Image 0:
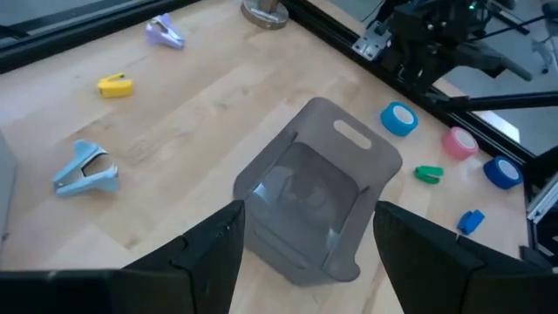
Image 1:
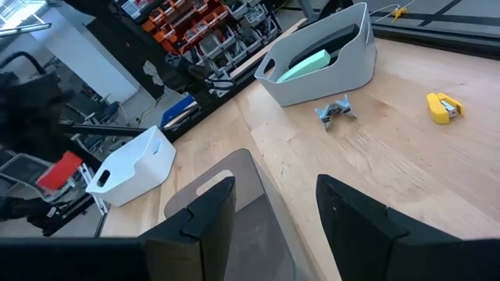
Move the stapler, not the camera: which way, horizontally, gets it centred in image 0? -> Right
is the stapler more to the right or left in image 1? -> Right
